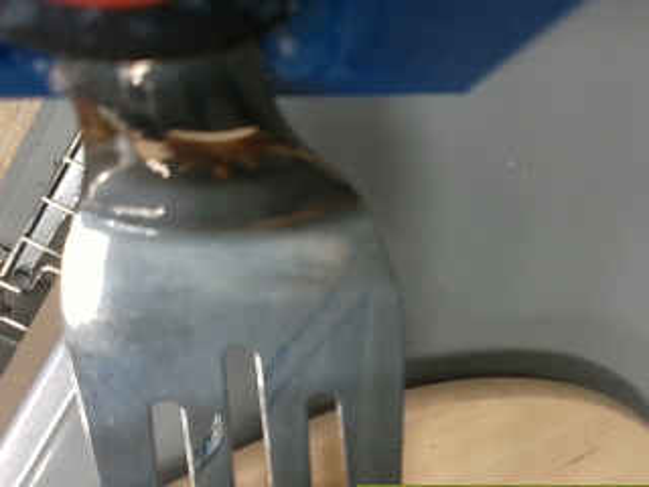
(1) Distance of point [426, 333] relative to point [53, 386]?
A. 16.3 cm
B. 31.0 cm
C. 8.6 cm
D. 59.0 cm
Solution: C
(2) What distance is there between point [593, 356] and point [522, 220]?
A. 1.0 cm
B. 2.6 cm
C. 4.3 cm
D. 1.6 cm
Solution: C
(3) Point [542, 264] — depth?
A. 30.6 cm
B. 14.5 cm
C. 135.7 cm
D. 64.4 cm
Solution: B
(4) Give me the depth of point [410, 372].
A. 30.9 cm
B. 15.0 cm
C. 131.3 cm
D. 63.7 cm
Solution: B
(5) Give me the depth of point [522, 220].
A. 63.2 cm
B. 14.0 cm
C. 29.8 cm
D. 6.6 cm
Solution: B
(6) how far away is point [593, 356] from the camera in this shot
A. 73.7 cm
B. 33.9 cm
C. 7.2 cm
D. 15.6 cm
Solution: D
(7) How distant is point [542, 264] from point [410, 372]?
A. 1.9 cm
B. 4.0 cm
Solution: B
